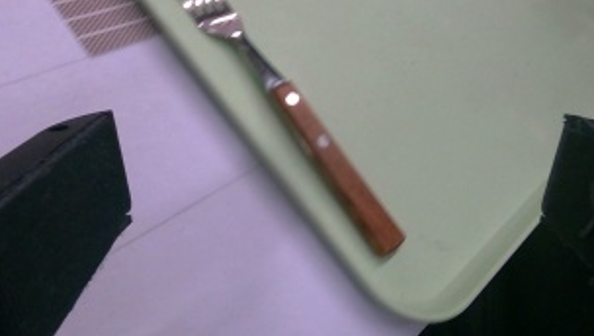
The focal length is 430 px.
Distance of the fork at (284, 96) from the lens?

Around 0.216m

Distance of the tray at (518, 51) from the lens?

Around 0.307m

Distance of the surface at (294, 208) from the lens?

Around 0.203m

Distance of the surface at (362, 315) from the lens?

Around 0.187m

